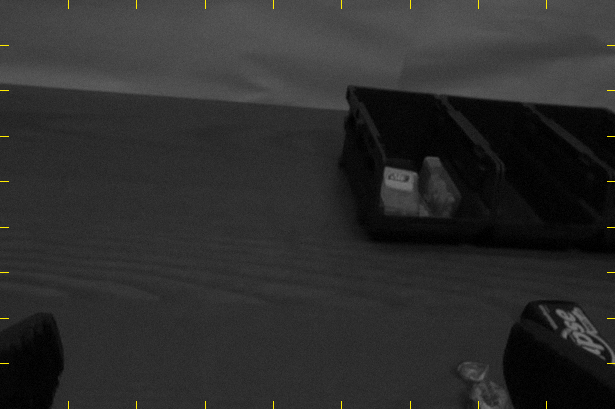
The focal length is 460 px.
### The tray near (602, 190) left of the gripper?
No.

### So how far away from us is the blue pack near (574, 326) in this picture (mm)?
300 millimetres, roughly.

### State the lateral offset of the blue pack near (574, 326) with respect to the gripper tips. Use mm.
About 188 millimetres to the right, I think.

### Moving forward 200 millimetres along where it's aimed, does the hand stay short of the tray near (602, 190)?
Yes.

